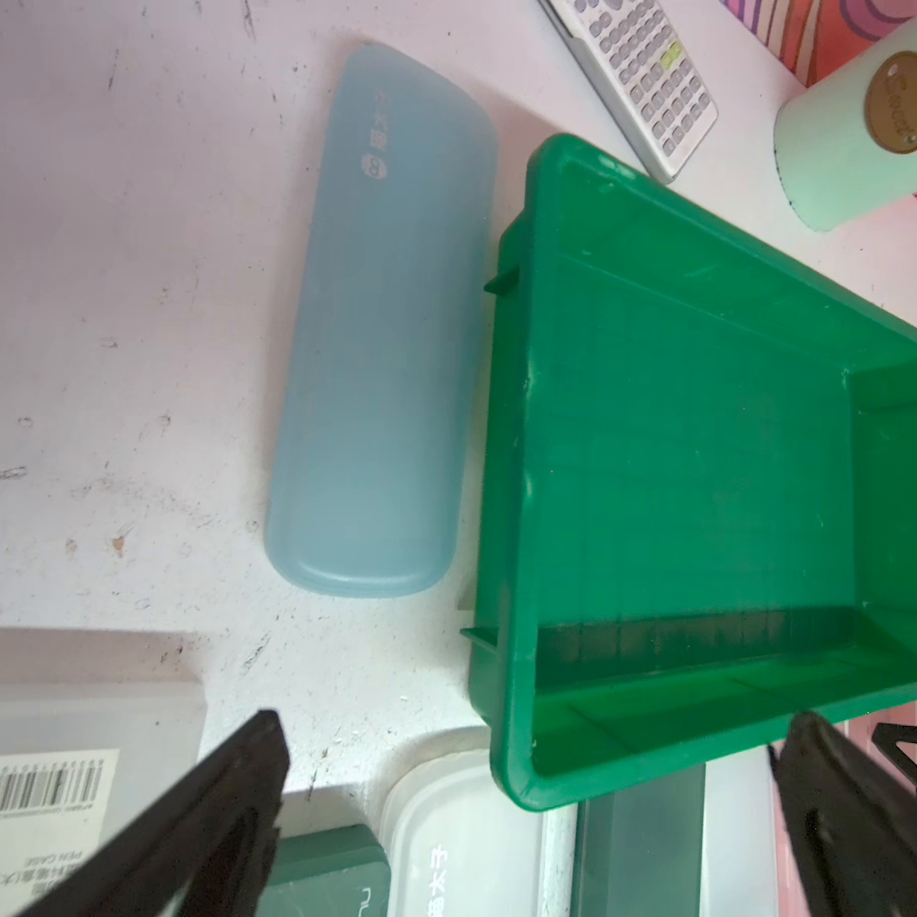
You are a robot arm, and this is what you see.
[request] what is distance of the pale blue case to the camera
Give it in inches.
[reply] 8.2
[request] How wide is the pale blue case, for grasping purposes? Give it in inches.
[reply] 3.0
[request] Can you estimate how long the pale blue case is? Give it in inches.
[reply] 8.5
